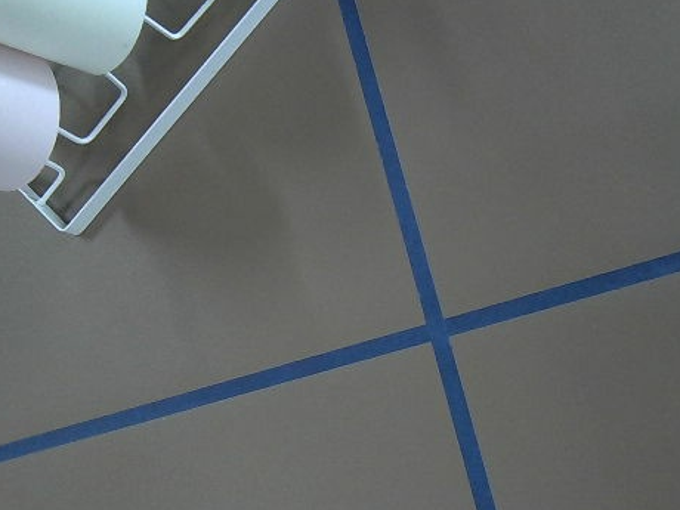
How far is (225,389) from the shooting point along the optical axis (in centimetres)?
40.3

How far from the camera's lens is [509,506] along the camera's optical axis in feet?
1.14

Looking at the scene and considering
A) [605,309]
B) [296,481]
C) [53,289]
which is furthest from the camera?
[53,289]

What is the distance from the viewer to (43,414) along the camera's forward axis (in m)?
0.43

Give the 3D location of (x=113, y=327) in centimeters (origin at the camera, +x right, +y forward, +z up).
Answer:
(-13.8, 43.0, -4.5)

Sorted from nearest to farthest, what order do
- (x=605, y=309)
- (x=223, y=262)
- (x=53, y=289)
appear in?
(x=605, y=309) < (x=223, y=262) < (x=53, y=289)

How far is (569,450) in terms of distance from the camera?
34.4 cm

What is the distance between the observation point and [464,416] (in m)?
0.36

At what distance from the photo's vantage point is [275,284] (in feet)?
1.32

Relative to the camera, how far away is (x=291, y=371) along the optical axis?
0.39 meters

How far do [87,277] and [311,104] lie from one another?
0.576ft

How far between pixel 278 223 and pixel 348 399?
11.0 cm

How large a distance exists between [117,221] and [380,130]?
17.4cm

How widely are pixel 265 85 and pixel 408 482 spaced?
0.25 meters

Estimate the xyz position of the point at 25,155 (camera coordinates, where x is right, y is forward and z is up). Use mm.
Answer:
(-154, 351, 48)

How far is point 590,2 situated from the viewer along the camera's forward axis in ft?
1.23

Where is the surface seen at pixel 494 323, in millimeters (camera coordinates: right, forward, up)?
(83, 365, -37)

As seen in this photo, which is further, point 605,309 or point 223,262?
point 223,262

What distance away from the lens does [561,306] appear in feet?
1.17

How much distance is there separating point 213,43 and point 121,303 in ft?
0.56

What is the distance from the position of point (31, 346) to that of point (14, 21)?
0.21 m

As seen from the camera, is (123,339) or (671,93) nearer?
(671,93)

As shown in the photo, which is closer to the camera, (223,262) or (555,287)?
(555,287)
